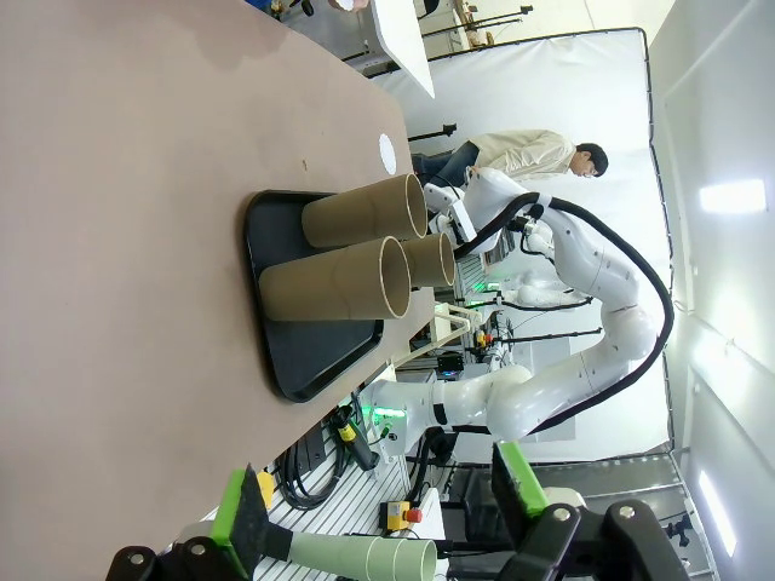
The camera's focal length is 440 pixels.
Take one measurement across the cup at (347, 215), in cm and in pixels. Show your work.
Physical size: about 16.2 cm
Edge pixels: (301, 222), (424, 204)
Size in pixels = sqrt((424 - 301)^2 + (222 - 204)^2) = 124 px
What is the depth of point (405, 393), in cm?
98.5
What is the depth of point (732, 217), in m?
2.21
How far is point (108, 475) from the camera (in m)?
0.27
